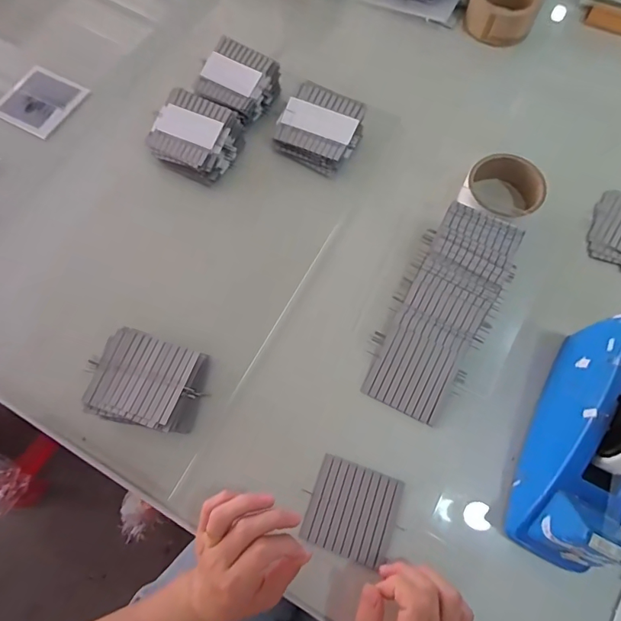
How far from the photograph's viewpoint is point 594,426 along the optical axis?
0.359 meters

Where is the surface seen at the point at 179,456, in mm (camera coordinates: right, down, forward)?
(-127, 142, 428)

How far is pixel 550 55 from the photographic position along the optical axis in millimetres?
628

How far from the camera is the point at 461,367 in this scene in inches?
17.60

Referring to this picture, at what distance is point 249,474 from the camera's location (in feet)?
1.413

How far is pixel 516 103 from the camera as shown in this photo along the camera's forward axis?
0.602 metres

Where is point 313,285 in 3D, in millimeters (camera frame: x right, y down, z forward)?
(3, -28, 494)

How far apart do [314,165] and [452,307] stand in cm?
24.5

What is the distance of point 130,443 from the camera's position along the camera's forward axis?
43.4 centimetres

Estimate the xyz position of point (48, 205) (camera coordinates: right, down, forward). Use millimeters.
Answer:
(-311, -124, 523)

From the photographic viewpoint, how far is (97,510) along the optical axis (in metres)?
1.072

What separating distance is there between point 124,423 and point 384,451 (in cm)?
25.6

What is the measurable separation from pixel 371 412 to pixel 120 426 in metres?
0.250

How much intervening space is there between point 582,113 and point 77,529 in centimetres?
130.0

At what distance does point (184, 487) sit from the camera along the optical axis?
419 millimetres

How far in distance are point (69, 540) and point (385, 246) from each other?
105.1cm

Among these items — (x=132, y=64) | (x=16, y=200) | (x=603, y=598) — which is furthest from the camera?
(x=132, y=64)

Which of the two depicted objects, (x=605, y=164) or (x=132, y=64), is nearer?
(x=605, y=164)

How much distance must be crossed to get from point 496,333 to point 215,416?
0.295 meters

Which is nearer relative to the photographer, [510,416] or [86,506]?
[510,416]

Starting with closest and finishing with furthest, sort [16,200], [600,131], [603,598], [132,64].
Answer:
[603,598]
[16,200]
[600,131]
[132,64]

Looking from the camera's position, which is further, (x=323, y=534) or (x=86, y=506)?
(x=86, y=506)

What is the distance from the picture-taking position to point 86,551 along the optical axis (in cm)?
106.2
